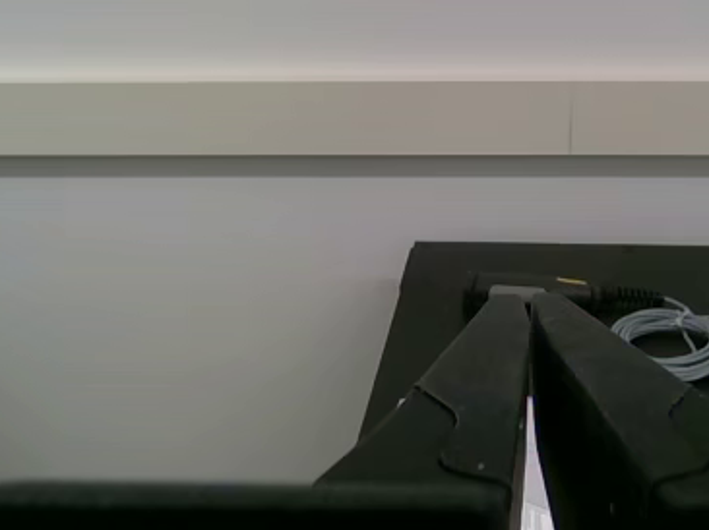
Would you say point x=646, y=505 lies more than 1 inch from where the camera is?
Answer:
Yes
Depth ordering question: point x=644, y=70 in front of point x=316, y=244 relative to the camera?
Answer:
Yes
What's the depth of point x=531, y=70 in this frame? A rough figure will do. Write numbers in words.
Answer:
Thirty-two inches
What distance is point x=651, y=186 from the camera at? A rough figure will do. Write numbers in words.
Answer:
Thirty-three inches
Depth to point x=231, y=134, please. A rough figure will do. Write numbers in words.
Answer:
Thirty-four inches
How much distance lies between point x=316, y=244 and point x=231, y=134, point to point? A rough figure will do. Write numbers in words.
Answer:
Six inches
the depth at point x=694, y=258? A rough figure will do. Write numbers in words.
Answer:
Thirty-two inches
